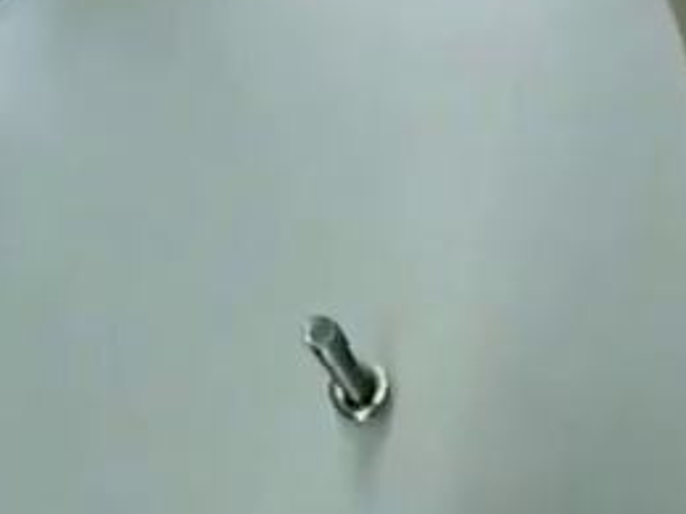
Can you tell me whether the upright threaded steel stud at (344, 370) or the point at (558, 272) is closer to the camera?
The upright threaded steel stud at (344, 370).
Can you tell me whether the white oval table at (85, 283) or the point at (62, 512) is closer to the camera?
The point at (62, 512).
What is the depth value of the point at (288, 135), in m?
Approx. 0.280 metres.
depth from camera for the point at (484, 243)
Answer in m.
Approx. 0.221 metres.
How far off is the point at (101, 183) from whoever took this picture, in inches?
Approx. 11.8 inches.
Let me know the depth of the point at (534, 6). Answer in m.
Approx. 0.306 metres.
